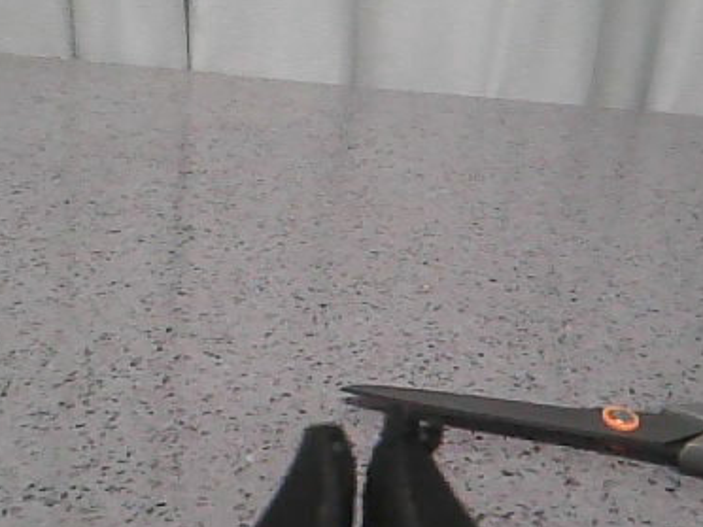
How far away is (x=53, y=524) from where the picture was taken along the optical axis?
0.227 metres

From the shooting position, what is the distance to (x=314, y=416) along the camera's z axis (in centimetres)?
27.6

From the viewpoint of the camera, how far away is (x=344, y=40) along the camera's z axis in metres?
0.592

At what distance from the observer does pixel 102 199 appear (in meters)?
0.404

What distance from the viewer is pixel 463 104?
1.935 ft

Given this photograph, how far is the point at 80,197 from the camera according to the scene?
404mm

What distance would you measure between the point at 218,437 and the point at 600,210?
0.829 ft

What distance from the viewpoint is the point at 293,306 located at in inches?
13.13

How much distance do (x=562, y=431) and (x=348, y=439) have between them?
17.9 centimetres

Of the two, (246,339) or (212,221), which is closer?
(246,339)

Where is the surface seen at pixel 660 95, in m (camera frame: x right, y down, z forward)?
(0.205, -0.112, 0.615)

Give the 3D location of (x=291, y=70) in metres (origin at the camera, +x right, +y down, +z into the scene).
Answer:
(-0.038, -0.124, 0.596)

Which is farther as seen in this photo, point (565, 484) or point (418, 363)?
point (418, 363)

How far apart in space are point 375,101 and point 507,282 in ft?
0.789

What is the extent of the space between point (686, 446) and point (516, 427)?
4.7 cm

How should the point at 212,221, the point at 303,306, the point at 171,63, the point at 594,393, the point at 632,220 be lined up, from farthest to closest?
1. the point at 171,63
2. the point at 632,220
3. the point at 212,221
4. the point at 303,306
5. the point at 594,393

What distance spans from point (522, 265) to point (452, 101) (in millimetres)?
235

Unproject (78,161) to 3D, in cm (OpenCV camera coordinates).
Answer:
(-12.9, -4.8, 44.2)

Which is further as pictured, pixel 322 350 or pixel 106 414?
pixel 322 350

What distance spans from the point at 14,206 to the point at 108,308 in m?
0.099

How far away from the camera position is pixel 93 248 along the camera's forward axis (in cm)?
36.1

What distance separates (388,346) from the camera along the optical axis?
31.4cm

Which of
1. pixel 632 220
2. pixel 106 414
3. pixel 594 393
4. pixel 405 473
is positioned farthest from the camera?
pixel 632 220
